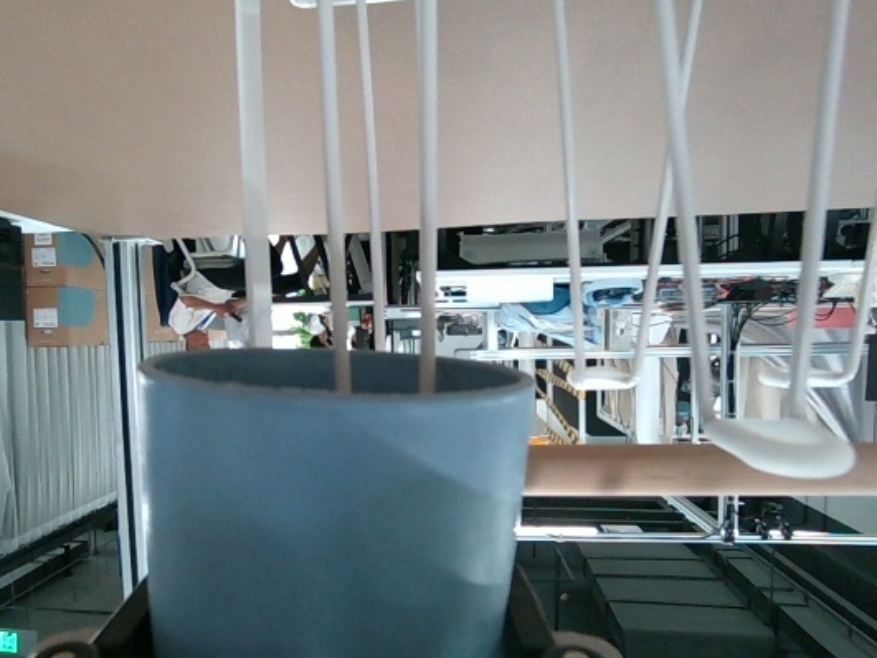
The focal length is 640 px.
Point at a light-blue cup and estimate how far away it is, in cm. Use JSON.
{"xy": [329, 534], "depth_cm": 9.9}
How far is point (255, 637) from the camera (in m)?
0.102
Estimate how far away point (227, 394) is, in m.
0.095
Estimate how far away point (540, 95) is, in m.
0.368
